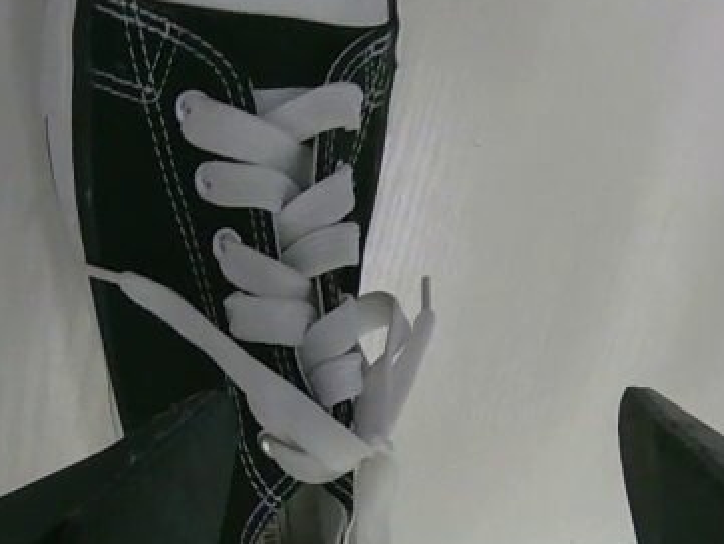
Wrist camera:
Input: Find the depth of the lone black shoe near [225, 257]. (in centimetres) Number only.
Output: 18.7
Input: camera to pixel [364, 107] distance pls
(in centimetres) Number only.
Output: 20.6
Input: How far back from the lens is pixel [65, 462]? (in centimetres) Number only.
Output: 24.8
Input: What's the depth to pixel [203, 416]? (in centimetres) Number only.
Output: 13.0
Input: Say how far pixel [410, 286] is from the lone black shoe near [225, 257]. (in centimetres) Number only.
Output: 10.0
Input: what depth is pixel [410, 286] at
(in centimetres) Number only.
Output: 27.5
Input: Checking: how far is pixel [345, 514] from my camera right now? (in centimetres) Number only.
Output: 19.8
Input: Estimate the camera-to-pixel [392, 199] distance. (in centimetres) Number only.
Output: 26.2
